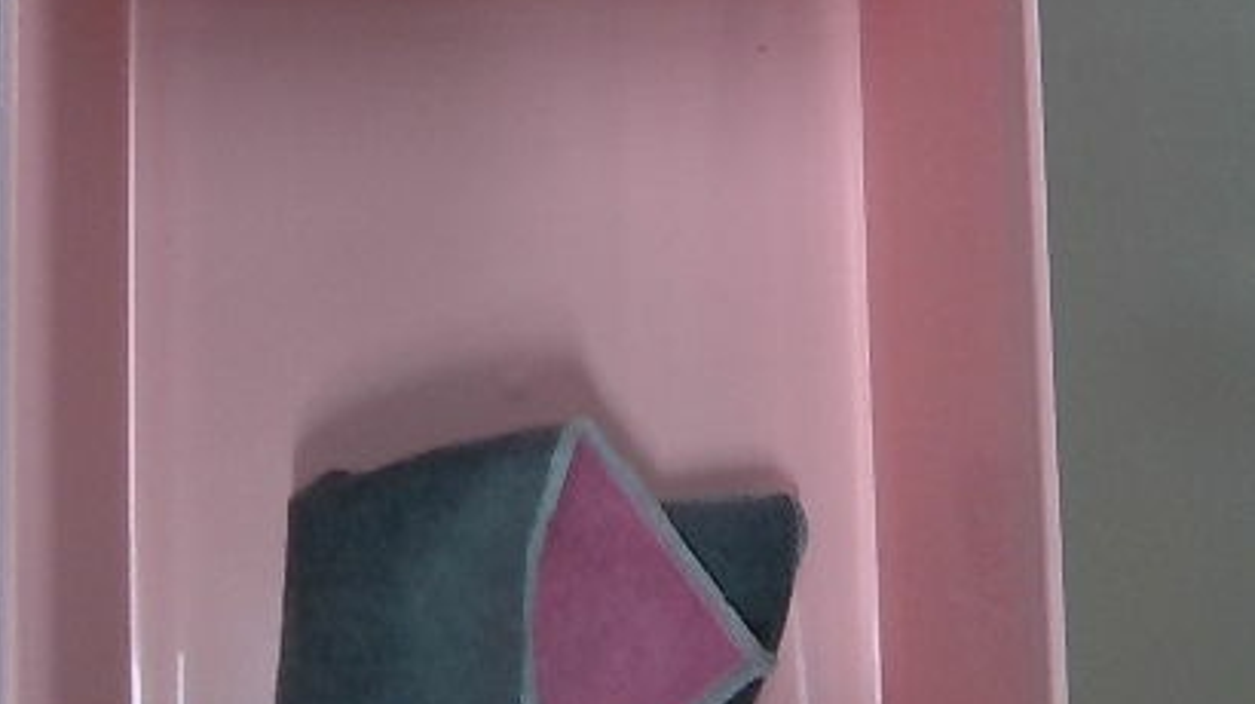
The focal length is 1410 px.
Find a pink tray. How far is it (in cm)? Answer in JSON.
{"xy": [962, 338], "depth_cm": 38.3}
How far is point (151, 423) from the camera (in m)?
0.406
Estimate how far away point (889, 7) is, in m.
0.426
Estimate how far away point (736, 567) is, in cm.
41.4
